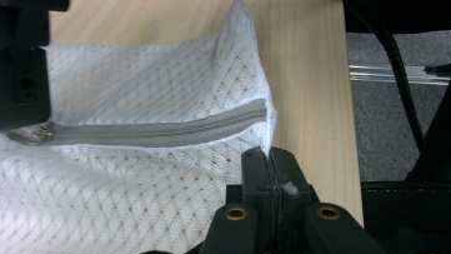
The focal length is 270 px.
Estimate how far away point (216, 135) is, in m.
0.136
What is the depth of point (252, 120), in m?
0.139
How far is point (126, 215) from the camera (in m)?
0.116
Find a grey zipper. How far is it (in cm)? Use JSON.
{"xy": [160, 132], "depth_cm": 14.5}
